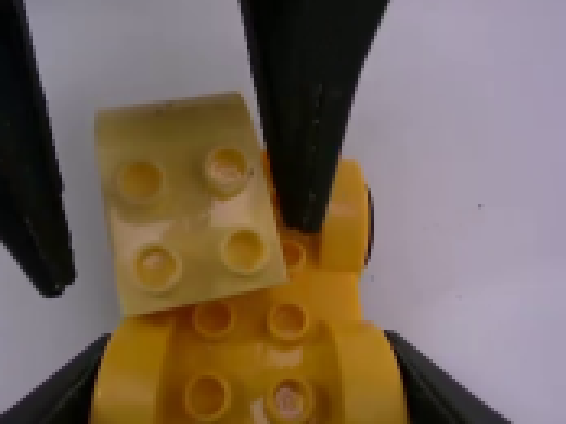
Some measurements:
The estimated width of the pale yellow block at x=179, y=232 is 3.2 cm.
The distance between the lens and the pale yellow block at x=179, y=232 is 7.6 cm.
